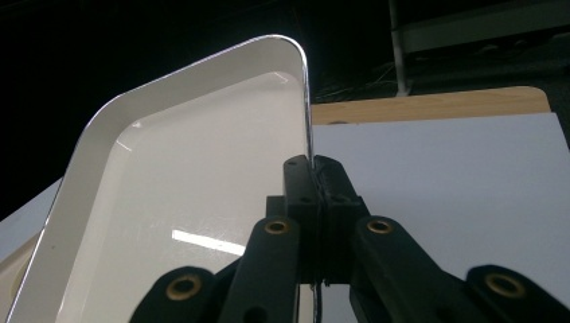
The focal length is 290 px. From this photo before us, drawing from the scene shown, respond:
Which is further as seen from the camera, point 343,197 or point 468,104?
point 468,104

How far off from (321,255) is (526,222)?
215 millimetres

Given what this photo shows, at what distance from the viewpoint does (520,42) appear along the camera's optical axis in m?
1.616

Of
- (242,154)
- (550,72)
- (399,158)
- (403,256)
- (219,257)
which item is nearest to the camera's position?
(403,256)

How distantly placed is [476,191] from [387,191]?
0.240 ft

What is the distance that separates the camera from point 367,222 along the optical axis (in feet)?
0.235

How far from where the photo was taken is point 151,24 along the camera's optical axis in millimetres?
1312

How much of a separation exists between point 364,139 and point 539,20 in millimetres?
1463

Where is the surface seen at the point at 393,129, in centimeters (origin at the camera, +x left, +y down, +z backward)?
(-13.3, -3.8, -35.7)

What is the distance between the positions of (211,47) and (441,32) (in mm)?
1152

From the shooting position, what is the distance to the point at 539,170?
0.803 feet

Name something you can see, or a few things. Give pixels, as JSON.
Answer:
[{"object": "dish", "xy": [167, 202]}]

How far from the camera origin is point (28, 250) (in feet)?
1.349

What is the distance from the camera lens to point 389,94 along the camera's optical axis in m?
1.692

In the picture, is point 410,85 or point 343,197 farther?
point 410,85

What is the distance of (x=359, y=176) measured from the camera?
312 mm

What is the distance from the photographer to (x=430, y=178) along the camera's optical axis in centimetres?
27.8

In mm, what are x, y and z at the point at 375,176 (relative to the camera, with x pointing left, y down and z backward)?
(-95, 16, -304)
